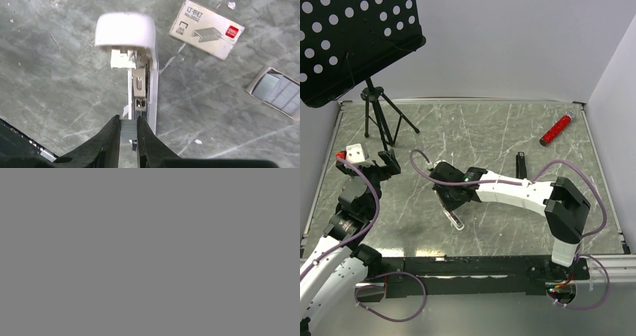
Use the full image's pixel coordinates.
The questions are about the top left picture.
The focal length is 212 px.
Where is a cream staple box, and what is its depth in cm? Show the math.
Pixel: (206, 28)
Opposite edges: (176, 16), (234, 44)
Size in the image = √((234 − 176)² + (44 − 16)²) = 64 px
Physical size ≈ 5.5 cm
Depth = focal length × physical size ÷ size in the image = 212 × 5.5 ÷ 64 = 18.2 cm
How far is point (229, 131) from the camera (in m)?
0.227
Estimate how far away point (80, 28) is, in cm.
20.4
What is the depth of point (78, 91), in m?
0.231
